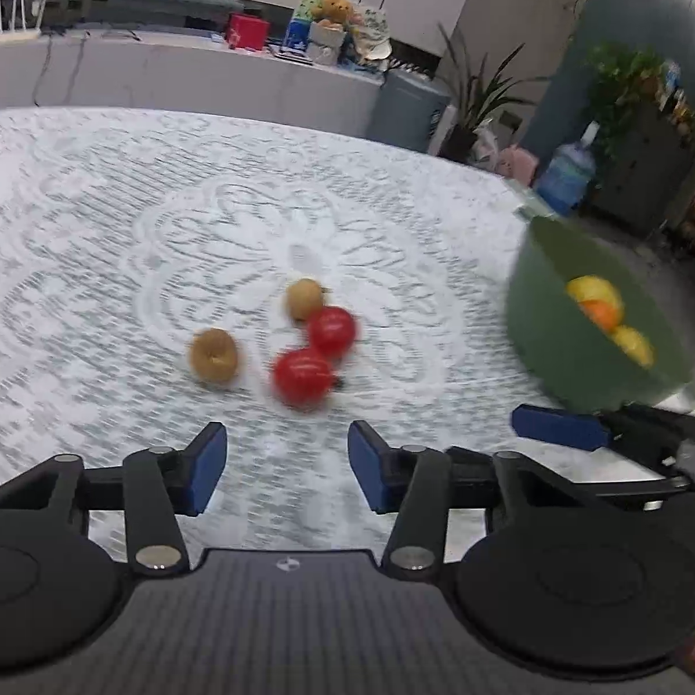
**For the log: distance between the brown round fruit near (212, 355) and the green plastic bowl near (576, 361)? Tell me briefly.**
0.234 m or so.

**Check whether the width of the brown round fruit near (212, 355) is under 0.01 m. (Y/N)**
N

**How far from the camera would you say the brown round fruit near (212, 355) is? Tell me briefly.**
About 0.209 m.

